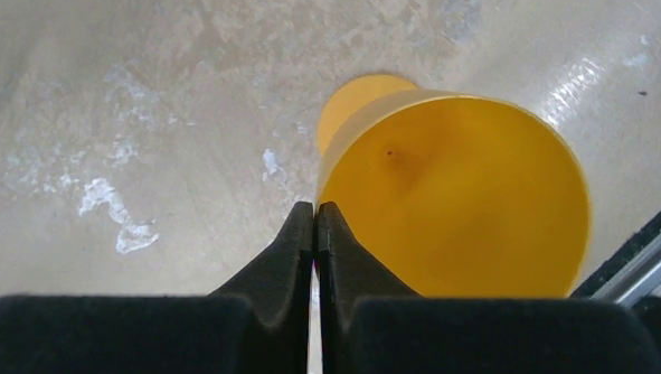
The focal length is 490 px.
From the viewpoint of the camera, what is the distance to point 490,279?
175 millimetres

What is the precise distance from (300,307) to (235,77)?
9.88 inches

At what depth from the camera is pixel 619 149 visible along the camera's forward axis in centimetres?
29.6

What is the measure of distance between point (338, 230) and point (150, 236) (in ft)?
0.829

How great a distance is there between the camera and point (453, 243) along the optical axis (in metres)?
0.186

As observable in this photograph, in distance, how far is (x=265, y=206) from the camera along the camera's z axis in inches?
12.71

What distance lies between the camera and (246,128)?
31.1cm

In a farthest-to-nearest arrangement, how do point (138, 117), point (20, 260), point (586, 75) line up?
point (20, 260), point (138, 117), point (586, 75)

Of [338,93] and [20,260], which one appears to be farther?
[20,260]

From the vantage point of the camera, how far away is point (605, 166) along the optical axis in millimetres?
300

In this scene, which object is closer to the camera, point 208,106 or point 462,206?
point 462,206

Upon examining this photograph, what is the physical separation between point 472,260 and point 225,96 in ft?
0.632

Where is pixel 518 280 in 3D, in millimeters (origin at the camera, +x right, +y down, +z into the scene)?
(65, 32, 170)

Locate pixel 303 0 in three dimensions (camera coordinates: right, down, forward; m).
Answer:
(-0.016, -0.113, 0.288)

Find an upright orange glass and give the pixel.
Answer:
[455,197]

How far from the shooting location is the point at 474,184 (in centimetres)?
18.4

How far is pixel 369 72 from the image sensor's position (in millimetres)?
296

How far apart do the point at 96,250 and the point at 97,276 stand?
0.064ft
